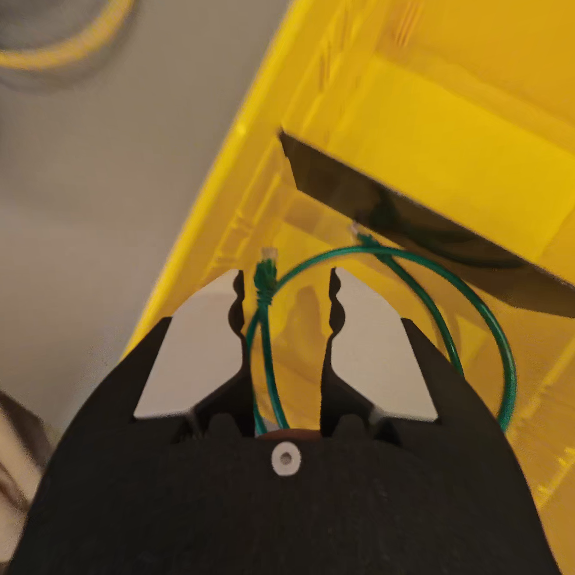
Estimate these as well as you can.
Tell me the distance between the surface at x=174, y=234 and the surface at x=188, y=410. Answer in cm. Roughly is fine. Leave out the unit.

18

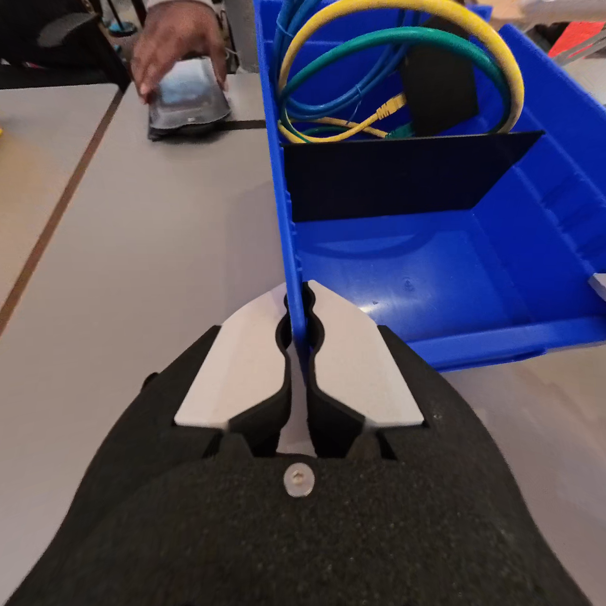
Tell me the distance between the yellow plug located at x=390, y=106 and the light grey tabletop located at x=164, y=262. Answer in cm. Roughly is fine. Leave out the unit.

27

